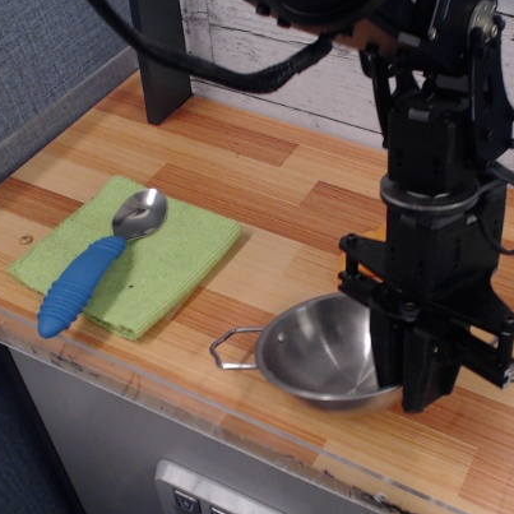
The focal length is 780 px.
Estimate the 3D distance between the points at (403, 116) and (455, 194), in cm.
3.7
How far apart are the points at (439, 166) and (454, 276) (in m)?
0.06
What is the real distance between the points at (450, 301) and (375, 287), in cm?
5.1
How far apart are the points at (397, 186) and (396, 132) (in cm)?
2.3
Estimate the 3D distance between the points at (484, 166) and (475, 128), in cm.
2.1
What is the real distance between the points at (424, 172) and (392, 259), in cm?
4.7
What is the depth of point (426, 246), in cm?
31.1
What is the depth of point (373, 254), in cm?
35.3
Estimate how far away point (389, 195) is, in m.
0.30
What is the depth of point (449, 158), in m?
0.29
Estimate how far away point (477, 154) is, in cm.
29.2
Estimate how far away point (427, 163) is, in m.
0.30
